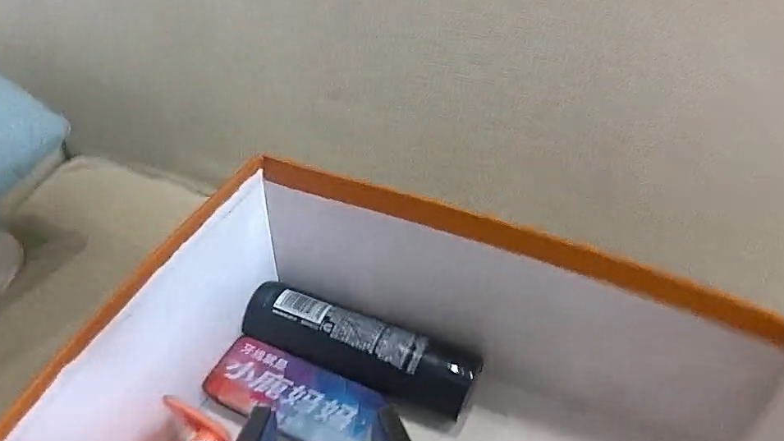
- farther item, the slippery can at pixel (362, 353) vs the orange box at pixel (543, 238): slippery can
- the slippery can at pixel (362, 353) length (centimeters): 13.2
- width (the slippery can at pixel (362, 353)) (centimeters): 3.6
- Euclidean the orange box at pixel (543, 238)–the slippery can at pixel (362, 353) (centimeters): 11.5
